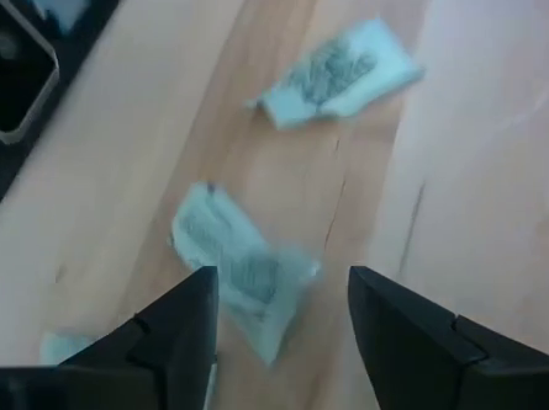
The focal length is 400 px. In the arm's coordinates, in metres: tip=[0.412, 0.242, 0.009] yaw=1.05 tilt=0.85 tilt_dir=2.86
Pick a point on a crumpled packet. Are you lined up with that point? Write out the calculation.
Crumpled packet: pixel (246, 273)
Where the gripper would land if lowered vertically: (297, 294)
Gap right in the picture ≈ -0.016 m
Gap up in the picture ≈ 0.008 m
Picture right, in the arm's axes = (cos(yaw), sin(yaw)) = (cos(1.05), sin(1.05)) = (0.498, 0.867)
Picture up, in the arm's axes = (-sin(yaw), cos(yaw)) = (-0.867, 0.498)
Move = gap right × picture right + gap up × picture up = -0.016 × (0.498, 0.867) + 0.008 × (-0.867, 0.498) = (-0.015, -0.010) m
Target = tip + move = (0.412, 0.242) + (-0.015, -0.010) = (0.397, 0.232) m
Length of the move = √((-0.015)² + (-0.010)²) = 0.018 m
Lined up (within 0.02 m)? 0.018 < 0.02, so yes
